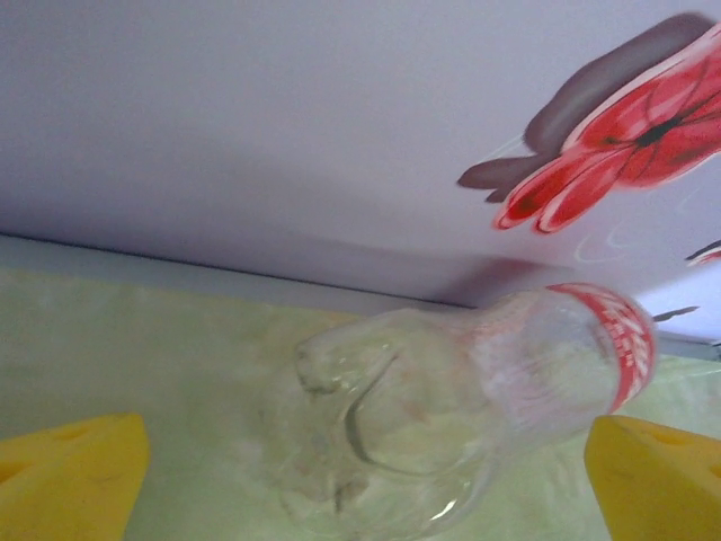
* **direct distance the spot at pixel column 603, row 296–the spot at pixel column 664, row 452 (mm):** 135
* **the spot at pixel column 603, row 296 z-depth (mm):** 190
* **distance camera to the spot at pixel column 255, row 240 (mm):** 151
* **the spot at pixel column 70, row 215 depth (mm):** 123
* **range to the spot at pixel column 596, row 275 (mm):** 248
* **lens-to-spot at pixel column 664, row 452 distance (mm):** 69
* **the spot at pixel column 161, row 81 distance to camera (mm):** 92
